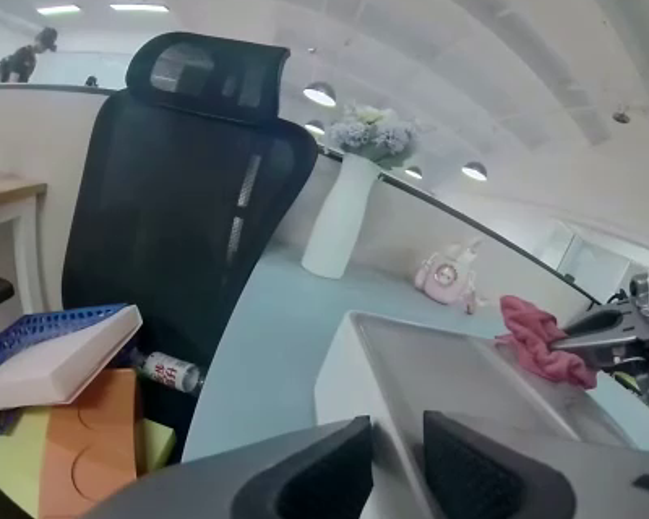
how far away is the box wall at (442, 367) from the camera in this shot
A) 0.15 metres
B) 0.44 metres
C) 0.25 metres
A
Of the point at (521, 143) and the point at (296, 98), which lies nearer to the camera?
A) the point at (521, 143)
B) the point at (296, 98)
A
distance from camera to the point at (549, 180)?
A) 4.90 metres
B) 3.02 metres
B
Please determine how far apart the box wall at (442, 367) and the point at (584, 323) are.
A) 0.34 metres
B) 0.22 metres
B
